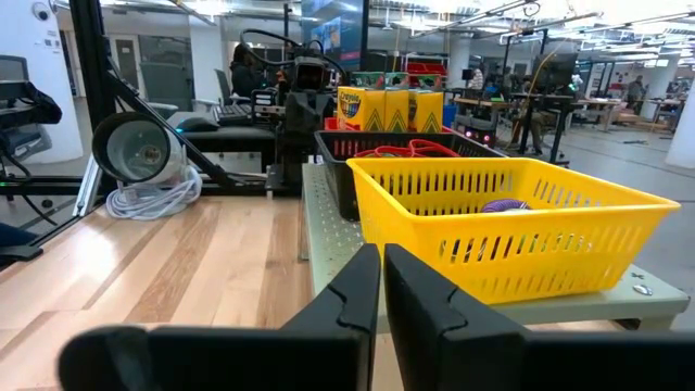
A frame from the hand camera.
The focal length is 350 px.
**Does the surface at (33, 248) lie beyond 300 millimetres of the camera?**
Yep.

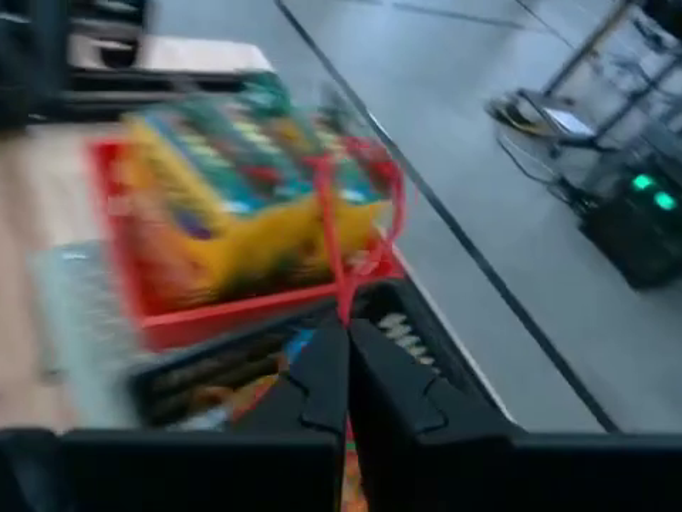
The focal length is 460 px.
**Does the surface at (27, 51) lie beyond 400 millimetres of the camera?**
Nope.

